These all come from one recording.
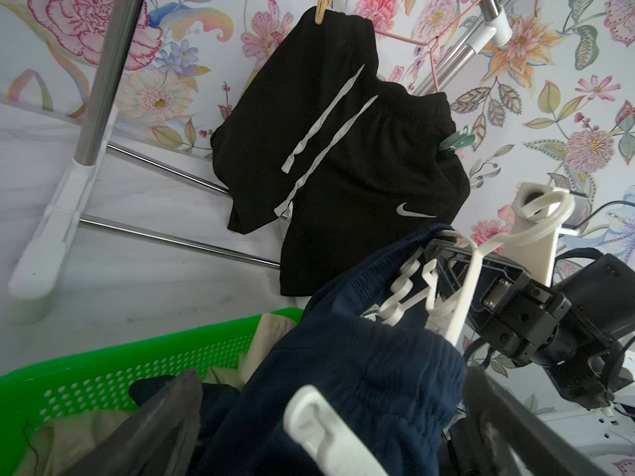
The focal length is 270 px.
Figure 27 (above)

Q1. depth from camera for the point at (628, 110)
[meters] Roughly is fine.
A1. 0.56m

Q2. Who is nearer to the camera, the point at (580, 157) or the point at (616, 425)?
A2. the point at (616, 425)

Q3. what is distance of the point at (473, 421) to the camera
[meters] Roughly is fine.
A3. 0.09m

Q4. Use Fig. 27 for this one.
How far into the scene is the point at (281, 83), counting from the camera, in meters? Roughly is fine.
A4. 0.47m

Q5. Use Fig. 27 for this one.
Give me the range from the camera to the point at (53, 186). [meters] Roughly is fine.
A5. 0.39m

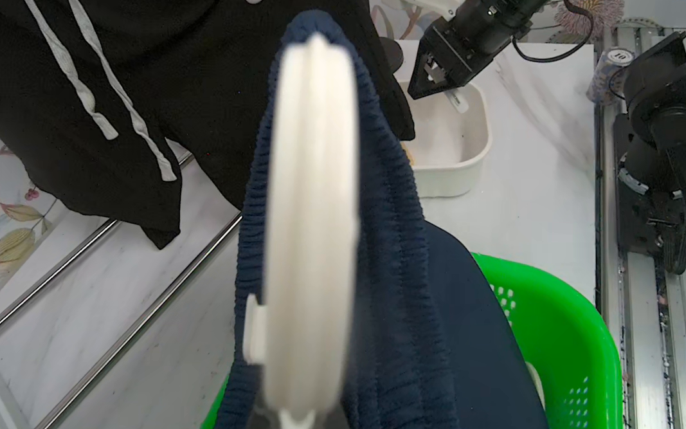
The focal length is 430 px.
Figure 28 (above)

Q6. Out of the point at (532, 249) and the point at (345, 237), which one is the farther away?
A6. the point at (532, 249)

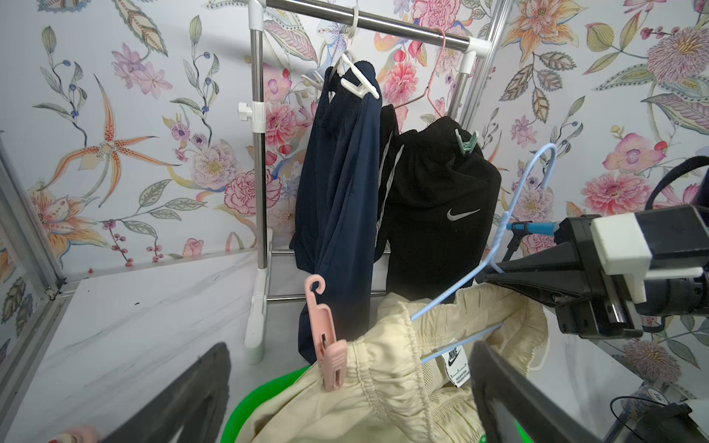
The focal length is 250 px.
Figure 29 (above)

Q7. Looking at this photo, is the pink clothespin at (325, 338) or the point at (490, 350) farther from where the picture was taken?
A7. the pink clothespin at (325, 338)

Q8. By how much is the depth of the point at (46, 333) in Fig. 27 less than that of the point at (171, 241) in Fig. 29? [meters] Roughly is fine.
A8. 0.36m

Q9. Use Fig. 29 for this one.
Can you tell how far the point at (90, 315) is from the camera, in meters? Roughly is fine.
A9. 0.49m

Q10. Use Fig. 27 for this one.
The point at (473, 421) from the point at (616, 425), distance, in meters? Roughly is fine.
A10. 0.53m

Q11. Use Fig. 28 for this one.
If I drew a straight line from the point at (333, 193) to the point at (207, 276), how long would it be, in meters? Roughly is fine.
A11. 0.48m

